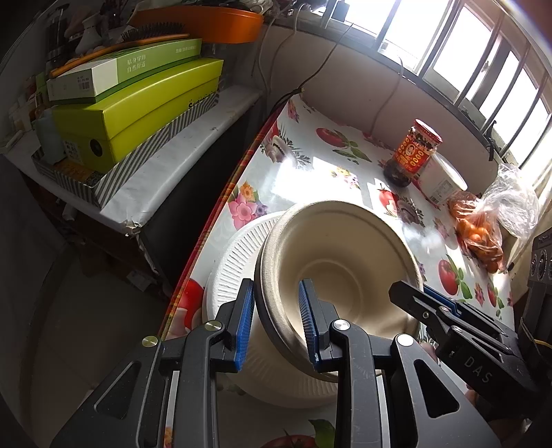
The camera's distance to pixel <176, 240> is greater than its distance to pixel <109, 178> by 176 millimetres.
